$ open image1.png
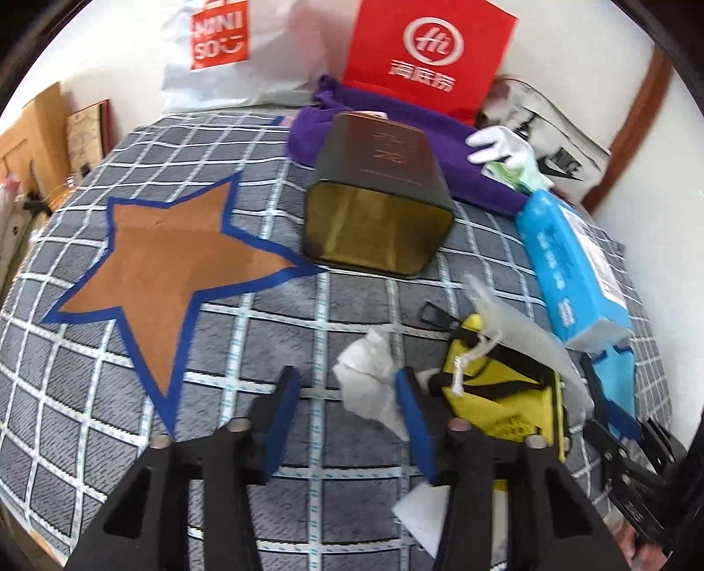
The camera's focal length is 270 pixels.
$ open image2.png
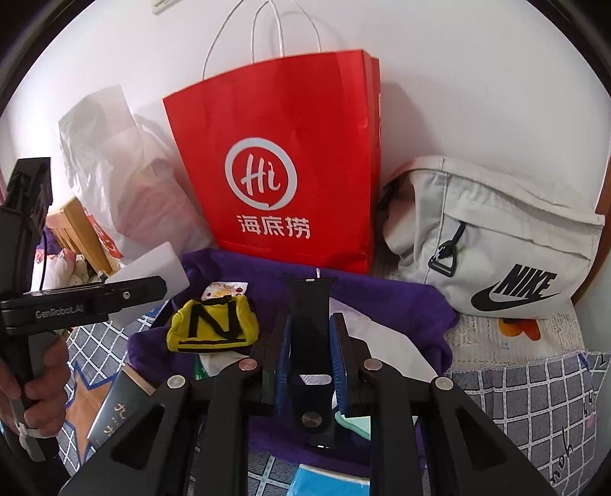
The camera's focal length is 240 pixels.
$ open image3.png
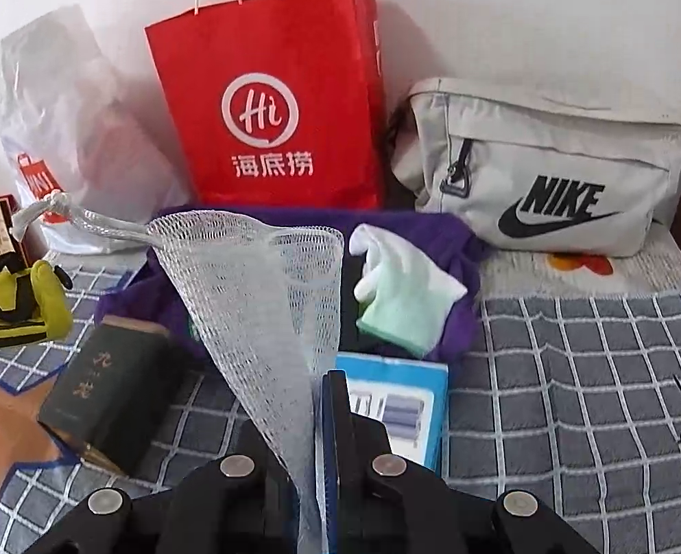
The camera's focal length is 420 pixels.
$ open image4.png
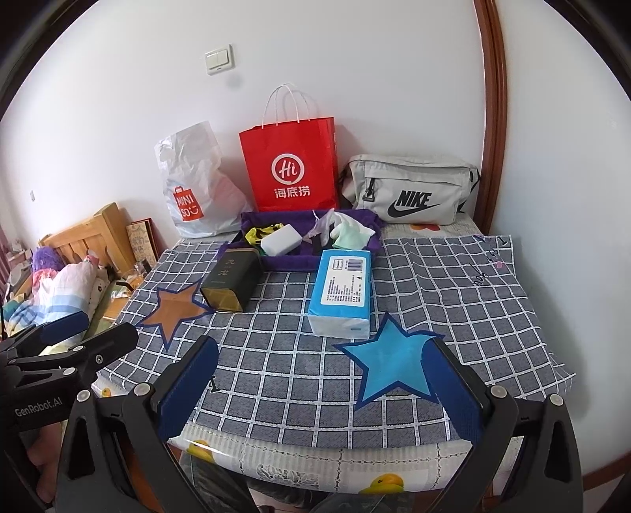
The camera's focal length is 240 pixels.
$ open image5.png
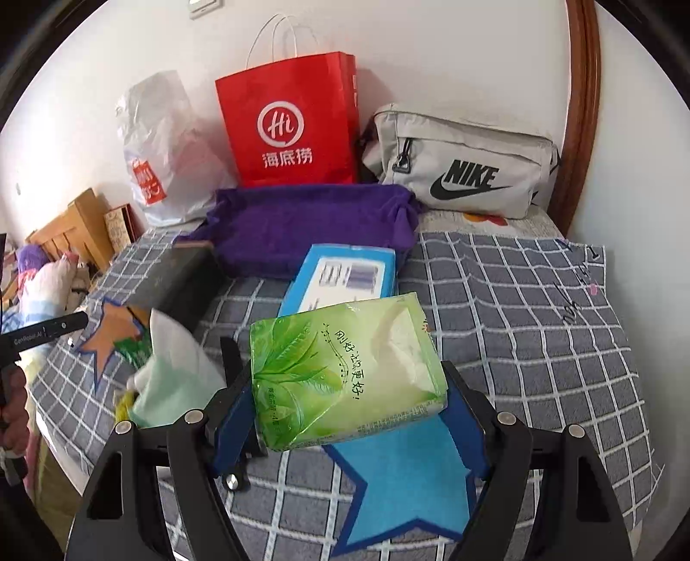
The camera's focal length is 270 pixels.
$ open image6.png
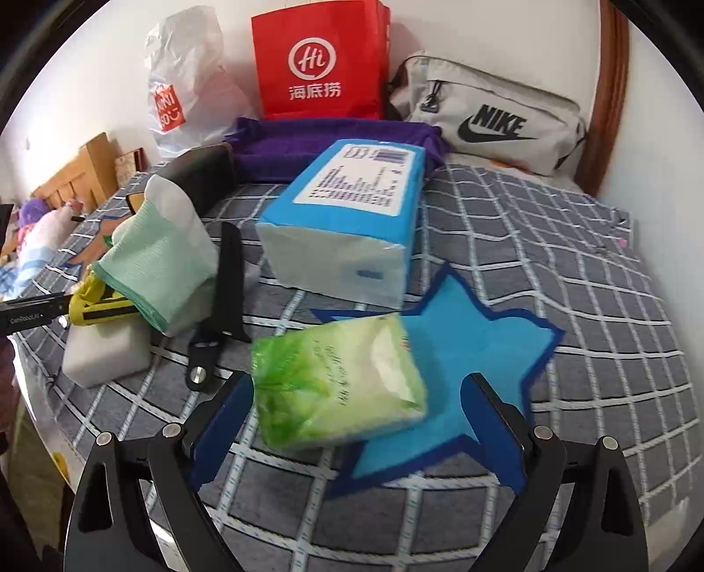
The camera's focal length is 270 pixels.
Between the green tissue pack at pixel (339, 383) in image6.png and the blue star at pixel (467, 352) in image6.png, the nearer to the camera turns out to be the green tissue pack.
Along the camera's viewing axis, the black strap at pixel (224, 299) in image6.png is 16.4 cm out.
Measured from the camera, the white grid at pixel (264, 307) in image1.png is 14.2 cm away.
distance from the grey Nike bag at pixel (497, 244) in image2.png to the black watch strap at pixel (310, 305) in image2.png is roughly 20.7 cm
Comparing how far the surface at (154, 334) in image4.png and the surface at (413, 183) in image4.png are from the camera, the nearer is the surface at (154, 334) in image4.png.
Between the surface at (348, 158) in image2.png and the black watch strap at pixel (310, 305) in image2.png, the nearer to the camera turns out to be the black watch strap at pixel (310, 305) in image2.png.
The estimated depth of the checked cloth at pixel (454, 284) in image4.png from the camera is 42.0 cm.
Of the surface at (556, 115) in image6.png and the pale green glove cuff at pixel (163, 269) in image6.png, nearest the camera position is the pale green glove cuff at pixel (163, 269) in image6.png.
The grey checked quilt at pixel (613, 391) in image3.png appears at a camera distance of 30.2 cm.
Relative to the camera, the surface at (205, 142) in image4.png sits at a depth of 49.1 cm.
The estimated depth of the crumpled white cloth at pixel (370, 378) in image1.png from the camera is 11.3 cm.
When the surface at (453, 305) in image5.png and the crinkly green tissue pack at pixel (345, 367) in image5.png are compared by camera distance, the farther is the surface at (453, 305) in image5.png.
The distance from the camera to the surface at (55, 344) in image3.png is 40.1 cm.
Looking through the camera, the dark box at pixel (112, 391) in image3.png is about 27.7 cm away.
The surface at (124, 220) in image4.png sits 81.9 cm from the camera.
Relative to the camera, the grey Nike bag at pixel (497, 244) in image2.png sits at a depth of 18.7 cm.
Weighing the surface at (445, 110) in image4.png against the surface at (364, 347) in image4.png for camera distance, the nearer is the surface at (364, 347) in image4.png.
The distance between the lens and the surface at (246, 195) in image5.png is 46.6 cm.
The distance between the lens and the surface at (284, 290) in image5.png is 31.3 cm.
